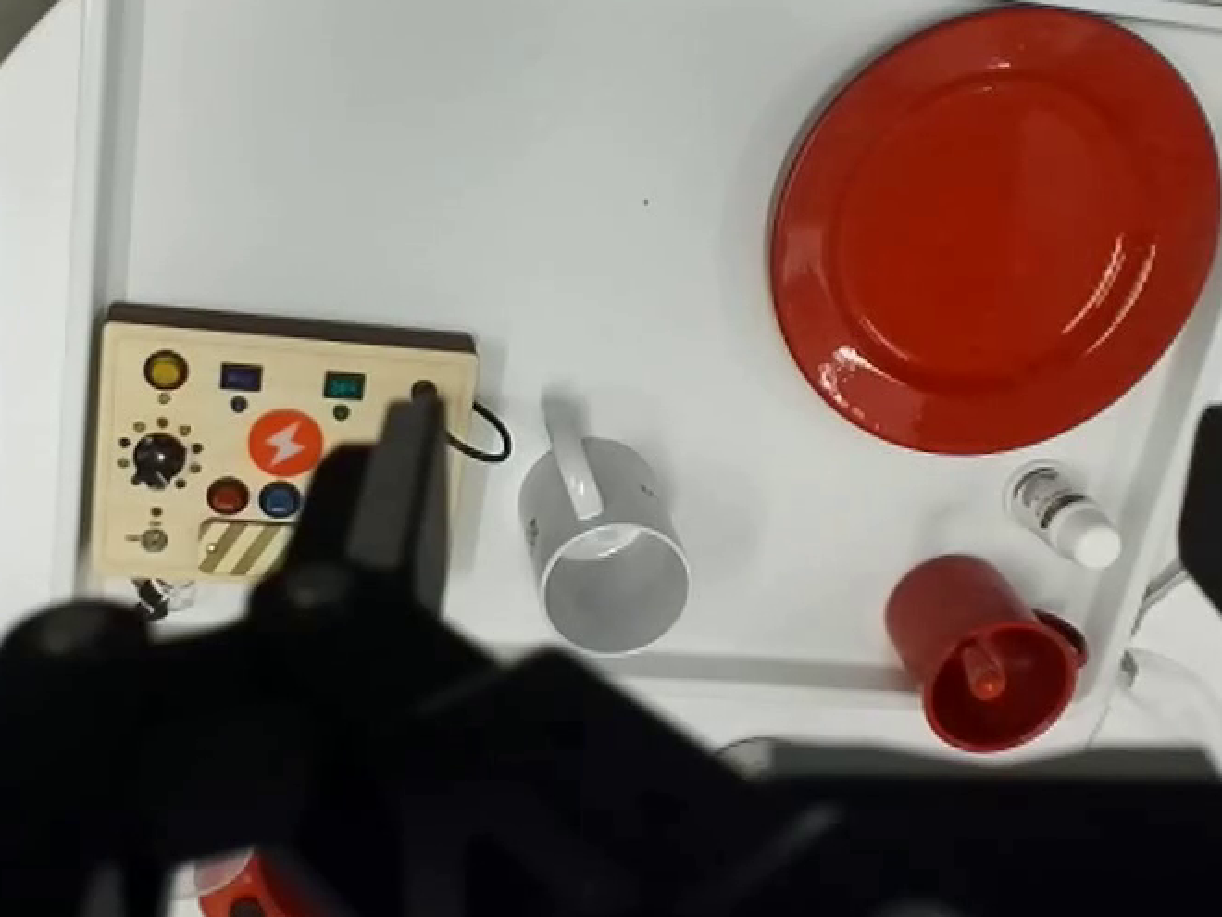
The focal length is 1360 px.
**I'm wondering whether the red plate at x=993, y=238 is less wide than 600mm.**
Yes

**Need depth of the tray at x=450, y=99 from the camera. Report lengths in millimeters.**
Approx. 716mm

